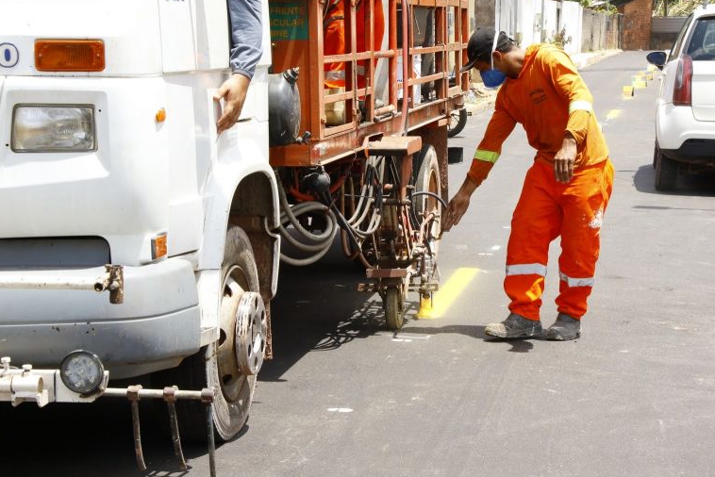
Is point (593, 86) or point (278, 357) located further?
point (593, 86)

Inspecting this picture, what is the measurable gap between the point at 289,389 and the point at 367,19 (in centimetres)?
204

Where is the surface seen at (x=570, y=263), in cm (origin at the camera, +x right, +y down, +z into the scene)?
(127, 15, 693)

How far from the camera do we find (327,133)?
18.6ft

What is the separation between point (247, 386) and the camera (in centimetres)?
505

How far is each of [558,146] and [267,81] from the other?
2333mm

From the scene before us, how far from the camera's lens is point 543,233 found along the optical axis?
6901 mm

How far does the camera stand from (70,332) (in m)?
3.77

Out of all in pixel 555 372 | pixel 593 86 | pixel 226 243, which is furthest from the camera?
pixel 593 86

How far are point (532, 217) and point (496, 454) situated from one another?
7.55ft

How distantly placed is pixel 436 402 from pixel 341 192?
1478mm

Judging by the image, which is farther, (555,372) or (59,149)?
(555,372)

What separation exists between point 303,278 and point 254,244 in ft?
11.4

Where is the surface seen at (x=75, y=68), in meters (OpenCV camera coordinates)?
(-0.90, -0.54, 3.71)

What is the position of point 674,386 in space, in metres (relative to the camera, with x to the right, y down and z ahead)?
(1.64, 0.76, 5.96)

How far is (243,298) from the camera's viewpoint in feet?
15.4

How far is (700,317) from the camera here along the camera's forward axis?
7433 mm

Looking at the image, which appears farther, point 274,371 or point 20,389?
point 274,371

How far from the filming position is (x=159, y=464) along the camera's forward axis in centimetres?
473

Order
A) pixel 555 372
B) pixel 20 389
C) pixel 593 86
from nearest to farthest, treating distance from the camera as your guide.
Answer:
pixel 20 389
pixel 555 372
pixel 593 86

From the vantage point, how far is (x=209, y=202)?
4376 mm

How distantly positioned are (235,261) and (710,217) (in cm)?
759

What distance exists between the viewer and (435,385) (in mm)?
5967
